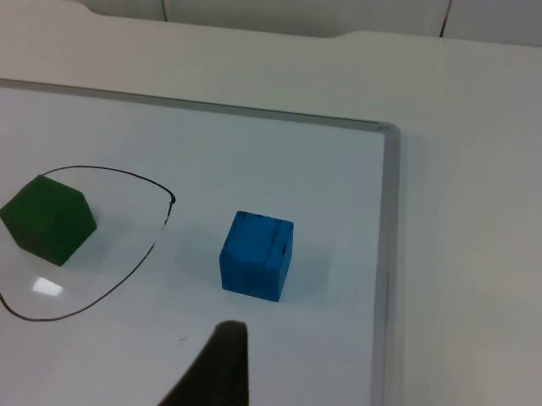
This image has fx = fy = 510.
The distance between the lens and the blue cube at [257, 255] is 393 millimeters.
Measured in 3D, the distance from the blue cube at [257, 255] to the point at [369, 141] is 221 millimeters.
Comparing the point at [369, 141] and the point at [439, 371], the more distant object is the point at [369, 141].
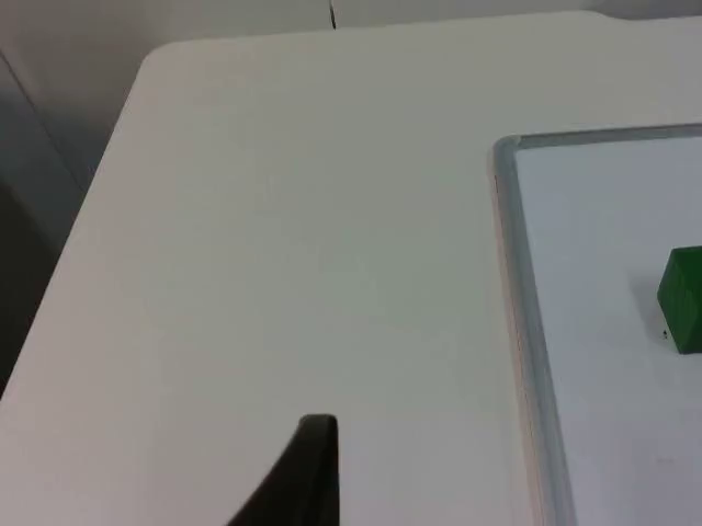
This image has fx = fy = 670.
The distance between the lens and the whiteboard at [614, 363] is 430 millimeters.
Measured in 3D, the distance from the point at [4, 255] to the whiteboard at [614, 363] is 895 millimeters.
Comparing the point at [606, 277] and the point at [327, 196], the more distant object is the point at [327, 196].
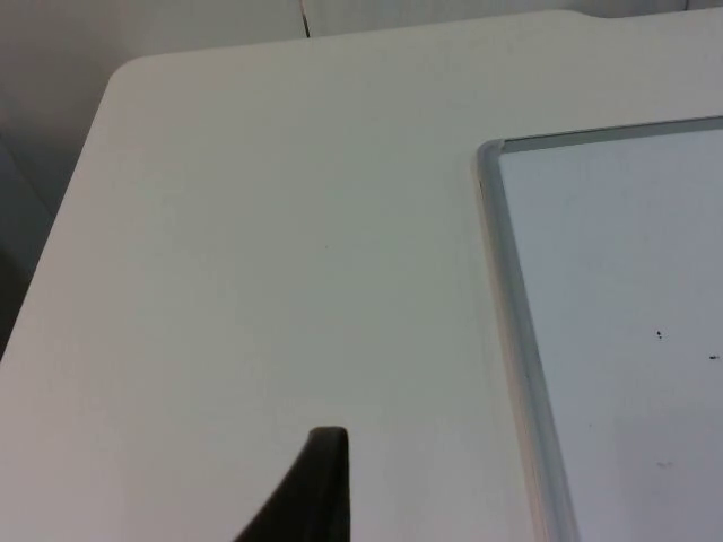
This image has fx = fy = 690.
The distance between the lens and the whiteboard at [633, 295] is 465 millimeters.
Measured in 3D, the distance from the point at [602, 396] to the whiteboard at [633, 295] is 84 millimeters.
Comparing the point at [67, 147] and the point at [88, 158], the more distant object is the point at [67, 147].
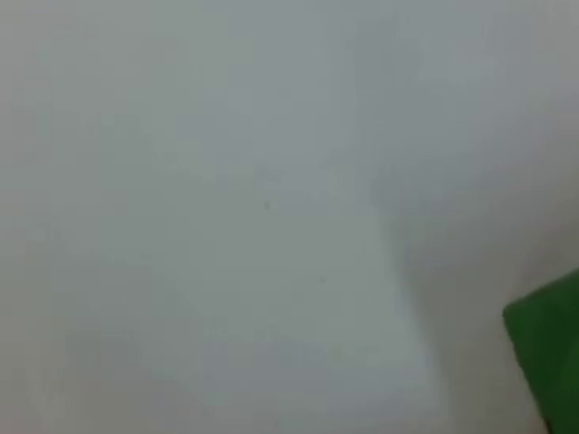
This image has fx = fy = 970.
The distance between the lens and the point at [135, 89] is 153 millimeters.
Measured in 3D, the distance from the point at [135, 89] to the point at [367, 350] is 55 millimeters.
